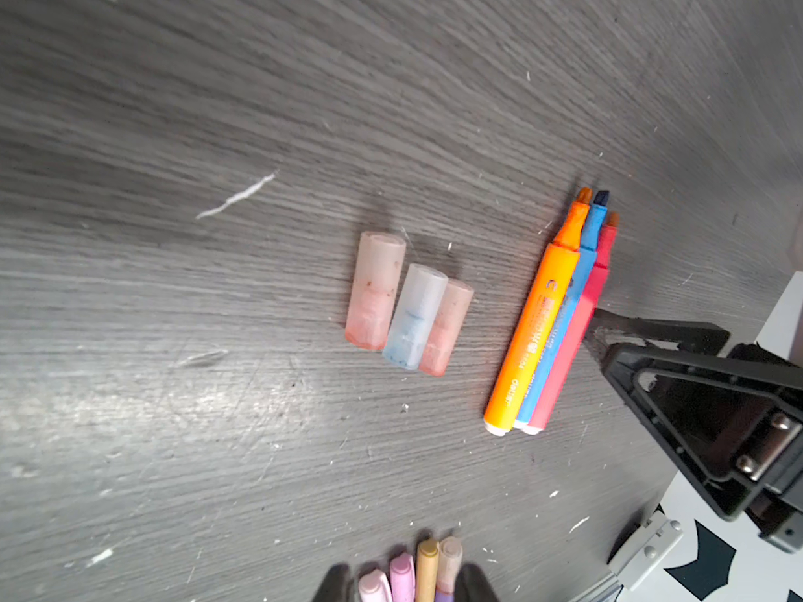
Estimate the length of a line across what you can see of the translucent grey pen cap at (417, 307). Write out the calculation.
Real size ≈ 3.6 cm
Opposite edges: (398, 366), (430, 268)
Size in pixels = √((430 - 398)² + (366 - 268)²) = 103 px
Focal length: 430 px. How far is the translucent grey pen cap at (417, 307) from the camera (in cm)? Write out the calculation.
Distance from the camera = focal length × real size / size in pixels = 430 × 3.6 / 103 = 15.0 cm
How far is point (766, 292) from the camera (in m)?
0.500
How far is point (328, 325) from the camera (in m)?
0.155
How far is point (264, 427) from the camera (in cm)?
15.7
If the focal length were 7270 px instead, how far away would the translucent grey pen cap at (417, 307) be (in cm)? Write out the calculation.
Distance from the camera = focal length × real size / size in pixels = 7270 × 3.6 / 103 = 254.1 cm
